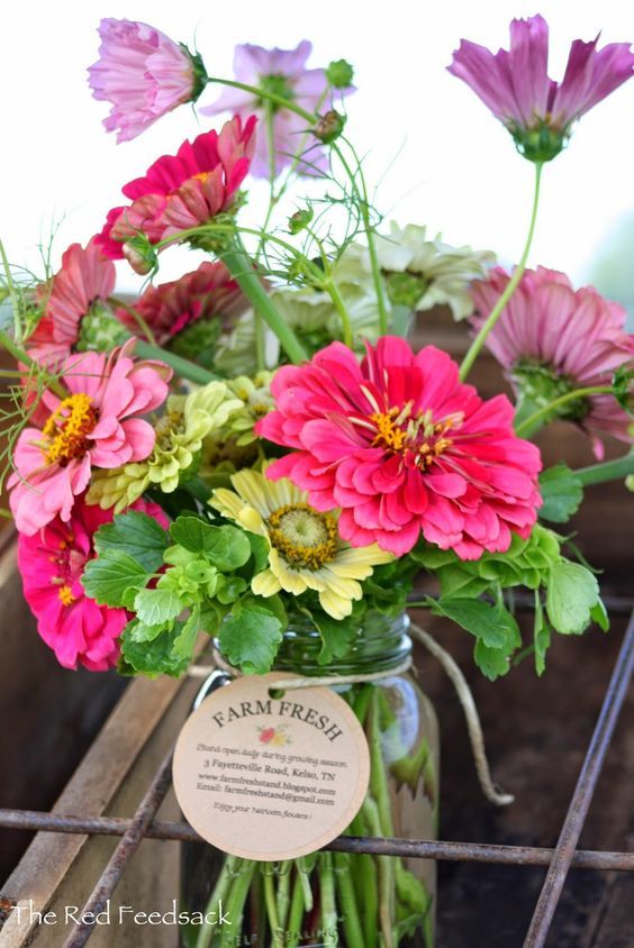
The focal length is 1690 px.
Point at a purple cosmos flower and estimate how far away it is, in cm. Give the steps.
Location: (282, 119)
Edge pixels: (261, 46), (300, 172)
Size in the image = sqrt((300 - 261)^2 + (172 - 46)^2) = 132 px
Physical size ≈ 5.5 cm
Distance from the camera = focal length * physical size / size in the image = 1690 * 5.5 / 132 = 70.4 cm
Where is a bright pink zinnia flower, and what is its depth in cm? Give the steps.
Location: (402, 450)
Edge pixels: (272, 388), (535, 511)
Size in the image = sqrt((535 - 272)^2 + (511 - 388)^2) = 290 px
Physical size ≈ 9.9 cm
Distance from the camera = focal length * physical size / size in the image = 1690 * 9.9 / 290 = 57.7 cm
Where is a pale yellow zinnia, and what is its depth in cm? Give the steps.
Location: (297, 543)
Edge pixels: (232, 484), (360, 596)
Size in the image = sqrt((360 - 232)^2 + (596 - 484)^2) = 170 px
Physical size ≈ 6.0 cm
Distance from the camera = focal length * physical size / size in the image = 1690 * 6.0 / 170 = 59.6 cm
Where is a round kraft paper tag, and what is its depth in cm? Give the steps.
Location: (270, 769)
Edge pixels: (175, 776), (369, 760)
Size in the image = sqrt((369 - 175)^2 + (776 - 760)^2) = 195 px
Physical size ≈ 7.2 cm
Distance from the camera = focal length * physical size / size in the image = 1690 * 7.2 / 195 = 62.4 cm
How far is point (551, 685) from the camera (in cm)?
90.7
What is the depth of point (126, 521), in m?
0.586
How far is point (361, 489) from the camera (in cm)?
55.9
